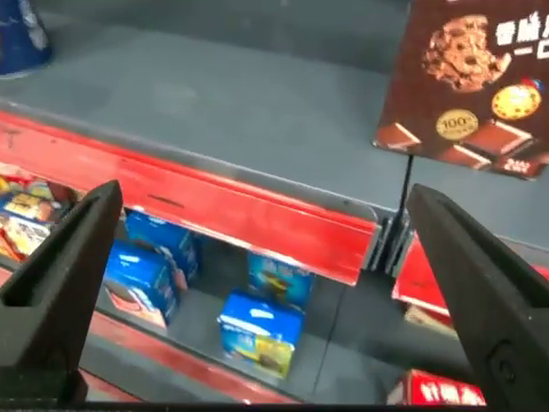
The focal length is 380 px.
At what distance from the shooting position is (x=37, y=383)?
0.057 meters

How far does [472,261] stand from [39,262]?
0.101 metres

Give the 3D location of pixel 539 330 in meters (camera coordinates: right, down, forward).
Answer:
(0.050, 0.024, 0.076)

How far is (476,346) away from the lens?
92mm

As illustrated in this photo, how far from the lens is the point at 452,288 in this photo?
101mm

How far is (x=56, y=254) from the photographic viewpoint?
8.5 centimetres

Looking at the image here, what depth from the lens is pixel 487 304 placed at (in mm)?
88

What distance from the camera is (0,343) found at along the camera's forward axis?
0.205ft

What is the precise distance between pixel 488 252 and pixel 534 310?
0.71 inches

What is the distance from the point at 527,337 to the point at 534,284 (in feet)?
0.050

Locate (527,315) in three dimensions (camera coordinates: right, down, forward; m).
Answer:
(0.050, 0.022, 0.079)

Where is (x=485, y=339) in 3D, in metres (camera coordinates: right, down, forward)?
(0.047, 0.030, 0.089)

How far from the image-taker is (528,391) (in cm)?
7.6

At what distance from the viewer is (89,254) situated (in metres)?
0.092

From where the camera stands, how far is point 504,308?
82 mm

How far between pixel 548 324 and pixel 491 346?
0.013 meters
